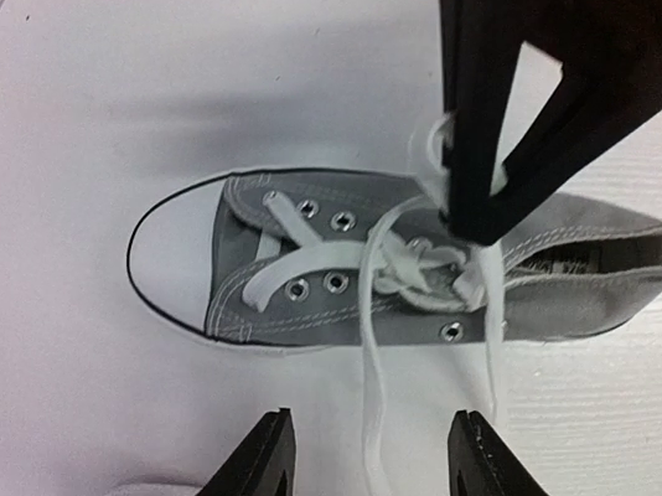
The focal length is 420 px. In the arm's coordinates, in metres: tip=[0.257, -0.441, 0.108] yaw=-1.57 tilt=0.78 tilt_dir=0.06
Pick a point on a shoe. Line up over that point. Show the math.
Shoe: at (246, 259)
Where the gripper would land: (392, 391)
Offset right in the image ≈ -0.059 m
Offset up in the image ≈ 0.056 m
Image right, in the arm's axes = (cos(yaw), sin(yaw)) = (cos(-1.57), sin(-1.57)) = (0.001, -1.000)
Image up, in the arm's axes = (-sin(yaw), cos(yaw)) = (1.000, 0.001)
Move = offset right × image right + offset up × image up = -0.059 × (0.001, -1.000) + 0.056 × (1.000, 0.001) = (0.056, 0.059) m
Goal = tip + move = (0.257, -0.441) + (0.056, 0.059) = (0.313, -0.382) m
Length of the move = √(0.056² + 0.059²) = 0.081 m
Lined up to begin with (within 0.02 m)? 0.081 ≥ 0.02, so no
